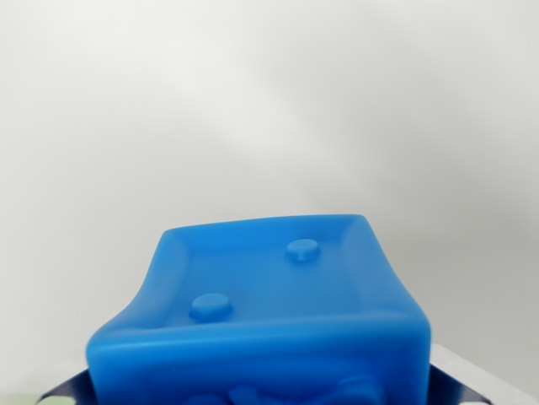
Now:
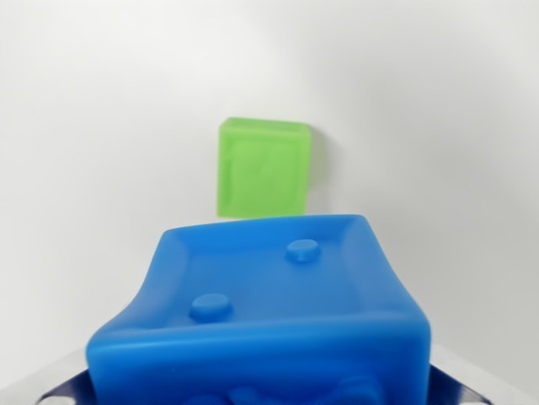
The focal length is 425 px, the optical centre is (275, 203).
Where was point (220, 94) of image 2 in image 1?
out of view
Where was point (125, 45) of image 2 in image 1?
out of view
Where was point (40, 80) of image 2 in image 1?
out of view
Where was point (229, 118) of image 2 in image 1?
out of view
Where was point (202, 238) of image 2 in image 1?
moved
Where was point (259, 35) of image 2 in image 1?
out of view
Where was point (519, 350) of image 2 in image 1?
[446, 111]
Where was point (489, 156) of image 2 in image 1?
out of view
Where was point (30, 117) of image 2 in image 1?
out of view
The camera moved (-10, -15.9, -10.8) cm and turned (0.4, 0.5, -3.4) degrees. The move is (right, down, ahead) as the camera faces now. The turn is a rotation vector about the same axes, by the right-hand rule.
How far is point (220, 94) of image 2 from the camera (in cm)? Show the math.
Match in image 1: out of view, so can't triangulate
Estimated depth ~ 28.7 cm
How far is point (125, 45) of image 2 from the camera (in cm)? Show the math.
Match in image 1: out of view, so can't triangulate
Estimated depth ~ 27.8 cm
